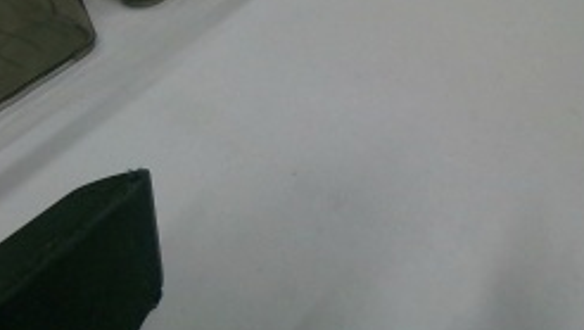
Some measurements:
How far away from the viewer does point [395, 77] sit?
About 19.3 cm.
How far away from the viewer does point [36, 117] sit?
About 18.6 cm.
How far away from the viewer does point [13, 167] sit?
About 17.3 cm.
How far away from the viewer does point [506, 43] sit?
About 20.4 cm.
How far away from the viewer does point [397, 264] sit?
About 14.4 cm.
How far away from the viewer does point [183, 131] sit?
About 17.9 cm.
